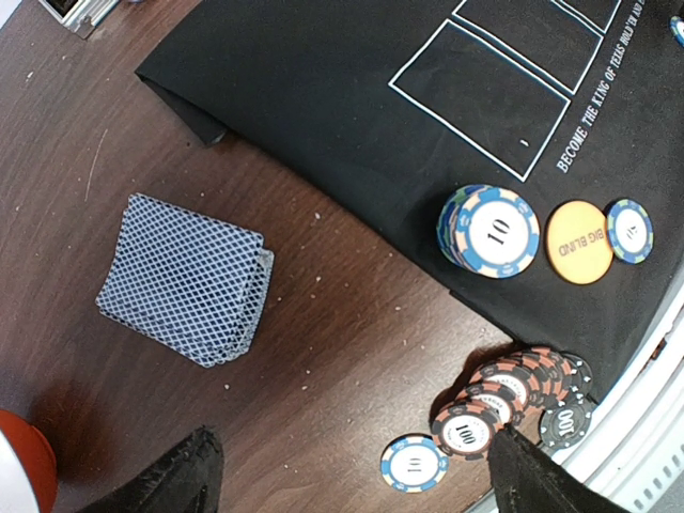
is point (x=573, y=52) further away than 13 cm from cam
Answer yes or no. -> Yes
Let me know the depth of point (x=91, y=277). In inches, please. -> The camera is 8.2 in from point (x=91, y=277).
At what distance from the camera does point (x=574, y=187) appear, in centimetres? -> 18.3 cm.
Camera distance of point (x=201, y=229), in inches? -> Approximately 6.7 in.
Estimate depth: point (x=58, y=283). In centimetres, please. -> Its depth is about 21.1 cm.
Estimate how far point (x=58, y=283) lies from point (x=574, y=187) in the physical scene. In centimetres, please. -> Around 36.3 cm, point to point.
